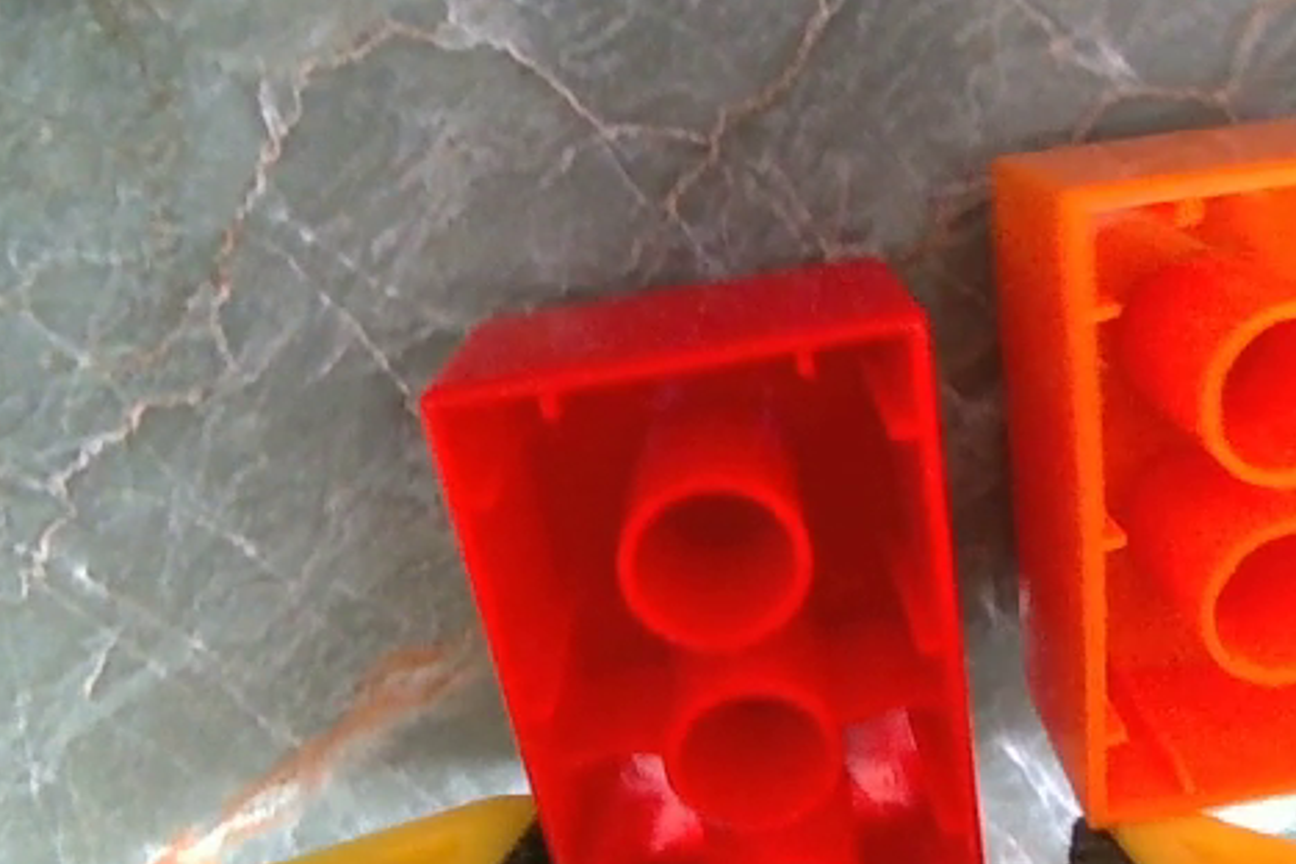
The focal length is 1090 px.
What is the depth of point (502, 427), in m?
0.076
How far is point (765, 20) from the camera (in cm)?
8.1
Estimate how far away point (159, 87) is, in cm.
8.0
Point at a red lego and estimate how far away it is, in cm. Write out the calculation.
Position in the image: (693, 474)
Opposite edges: (515, 726), (960, 652)
Size in the image = sqrt((960 - 515)^2 + (726 - 652)^2) = 451 px
Physical size ≈ 3.2 cm
Depth = focal length * physical size / size in the image = 1090 * 3.2 / 451 = 7.7 cm
